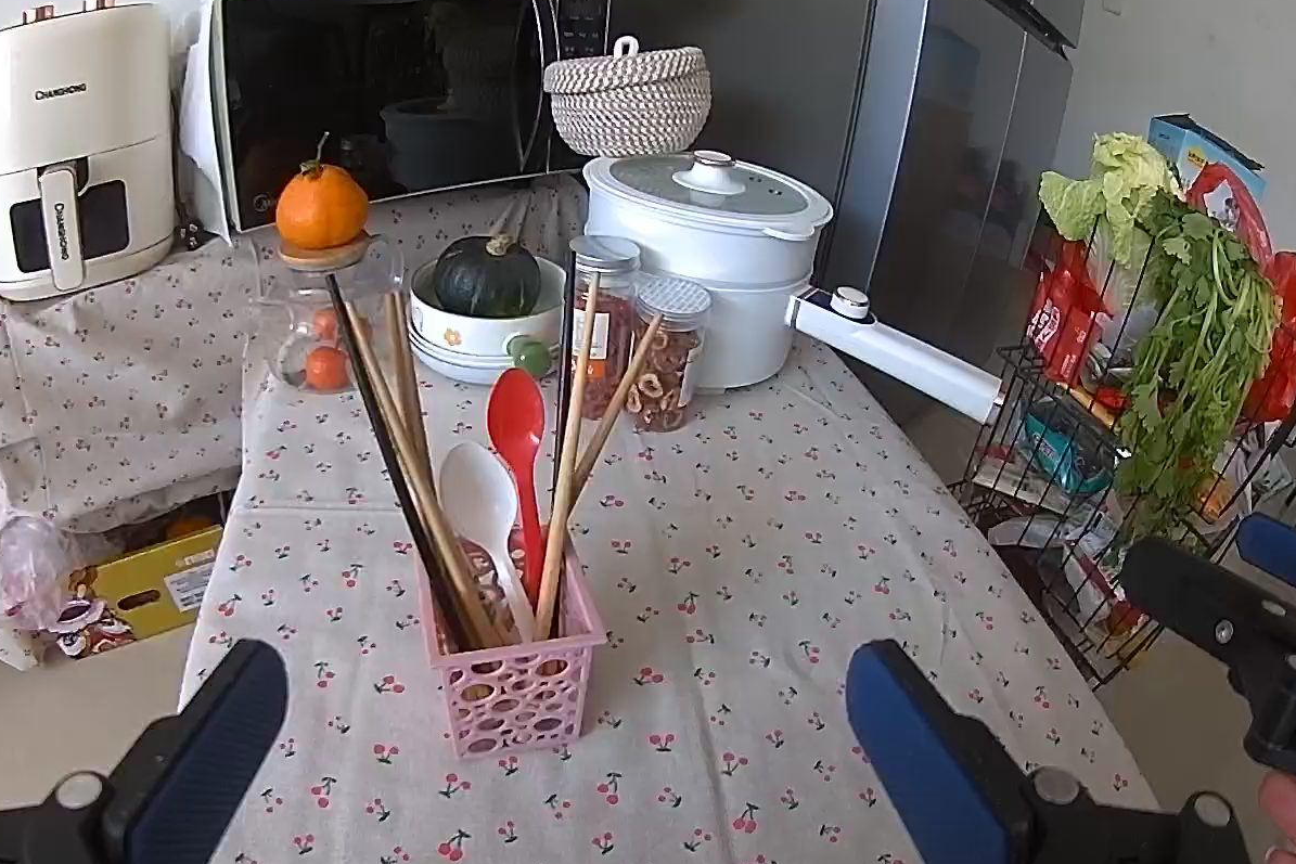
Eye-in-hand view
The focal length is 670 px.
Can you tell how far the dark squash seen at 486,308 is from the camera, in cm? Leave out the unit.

56.5

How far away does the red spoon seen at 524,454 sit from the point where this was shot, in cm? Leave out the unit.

30.6

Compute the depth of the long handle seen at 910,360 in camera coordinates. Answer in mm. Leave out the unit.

503

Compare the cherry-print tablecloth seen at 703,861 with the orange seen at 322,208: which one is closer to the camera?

cherry-print tablecloth

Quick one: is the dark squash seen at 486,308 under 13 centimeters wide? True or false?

True.

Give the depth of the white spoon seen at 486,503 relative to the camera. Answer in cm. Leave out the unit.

31.3

